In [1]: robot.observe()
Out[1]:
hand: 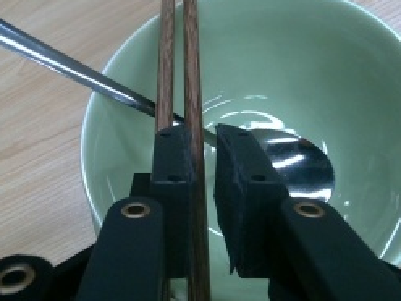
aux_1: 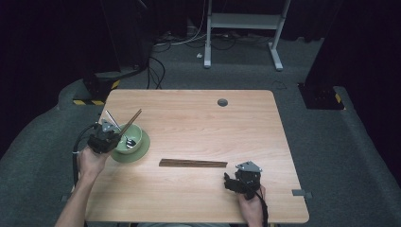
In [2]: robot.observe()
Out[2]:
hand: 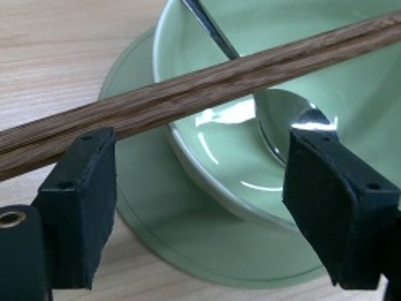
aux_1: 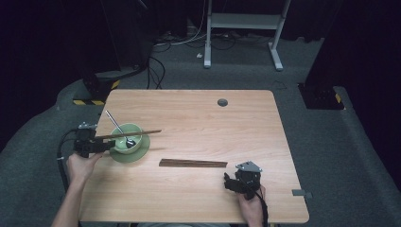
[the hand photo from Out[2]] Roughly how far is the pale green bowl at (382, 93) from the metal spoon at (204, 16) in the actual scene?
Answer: 0.093 meters
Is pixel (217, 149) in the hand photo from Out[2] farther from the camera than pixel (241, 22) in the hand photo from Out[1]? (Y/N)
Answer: Y
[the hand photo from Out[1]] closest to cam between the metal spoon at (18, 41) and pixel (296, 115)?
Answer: The metal spoon at (18, 41)
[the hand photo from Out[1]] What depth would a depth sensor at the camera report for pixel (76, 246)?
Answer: 0.186 meters
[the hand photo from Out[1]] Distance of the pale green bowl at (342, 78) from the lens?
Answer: 0.151 meters
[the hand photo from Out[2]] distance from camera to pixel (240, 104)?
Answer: 0.183 meters
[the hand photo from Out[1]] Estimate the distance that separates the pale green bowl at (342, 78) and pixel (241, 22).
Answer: 0.048 meters
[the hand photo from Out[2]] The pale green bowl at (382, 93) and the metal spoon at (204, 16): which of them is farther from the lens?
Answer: The pale green bowl
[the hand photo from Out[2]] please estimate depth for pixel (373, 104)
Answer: 0.175 meters
